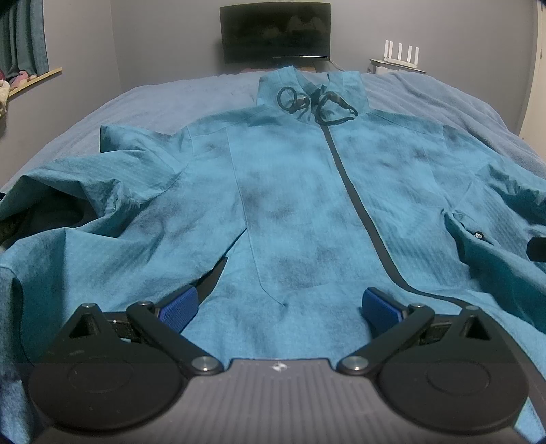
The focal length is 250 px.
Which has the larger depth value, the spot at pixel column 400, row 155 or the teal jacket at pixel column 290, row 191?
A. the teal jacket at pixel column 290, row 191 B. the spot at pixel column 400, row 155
B. the spot at pixel column 400, row 155
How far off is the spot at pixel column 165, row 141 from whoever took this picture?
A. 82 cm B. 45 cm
B. 45 cm
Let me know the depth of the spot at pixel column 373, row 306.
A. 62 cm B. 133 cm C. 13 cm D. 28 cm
C. 13 cm
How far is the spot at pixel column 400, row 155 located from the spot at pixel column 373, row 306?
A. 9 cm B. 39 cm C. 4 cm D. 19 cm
B. 39 cm
